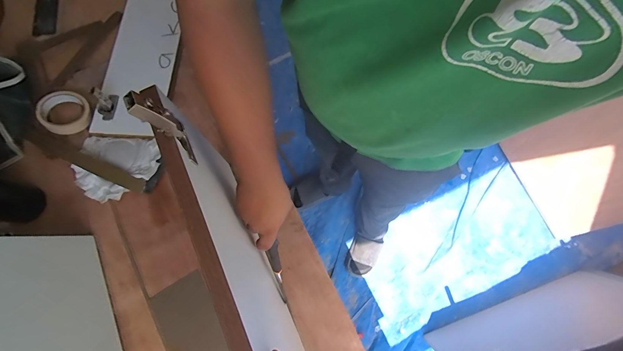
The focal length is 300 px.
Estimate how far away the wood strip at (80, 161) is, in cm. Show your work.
Edges: (27, 132), (145, 187)
Physical span ≈ 28.1 cm
Span in pixels = √((145 - 27)² + (187 - 132)²) = 130 px
Depth = focal length × physical span / span in pixels = 300 × 28.1 / 130 = 64.8 cm
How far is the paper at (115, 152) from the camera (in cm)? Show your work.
Edges: (70, 166), (158, 165)
Physical span ≈ 19.1 cm
Span in pixels = √((158 - 70)² + (166 - 165)²) = 88 px
Depth = focal length × physical span / span in pixels = 300 × 19.1 / 88 = 65.1 cm
